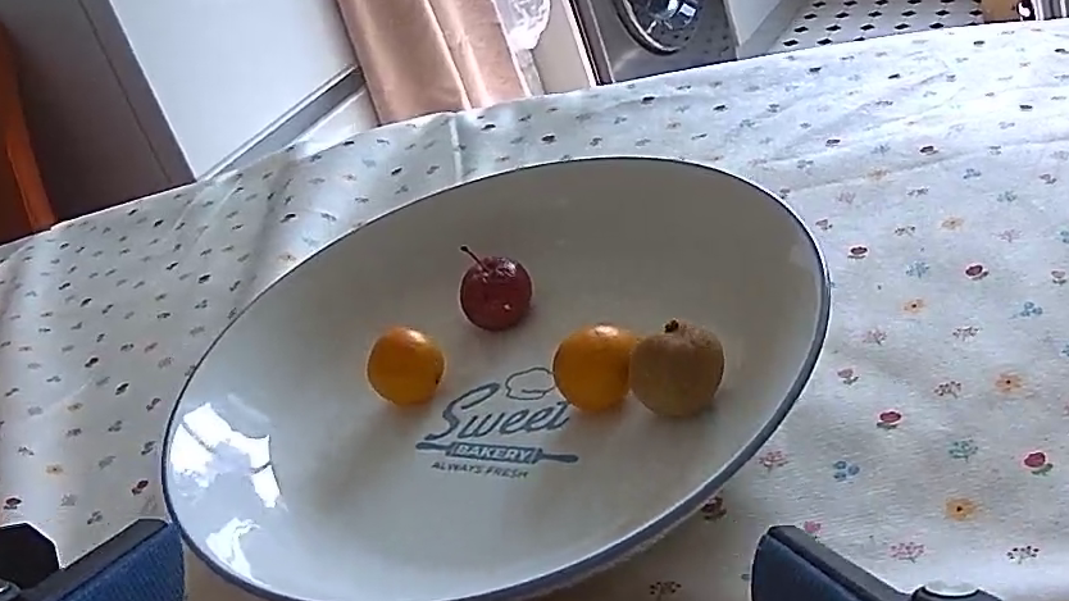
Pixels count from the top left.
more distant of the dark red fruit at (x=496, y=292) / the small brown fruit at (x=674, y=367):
the dark red fruit
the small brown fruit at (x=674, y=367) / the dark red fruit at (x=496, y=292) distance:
9 cm
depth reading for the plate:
29 cm
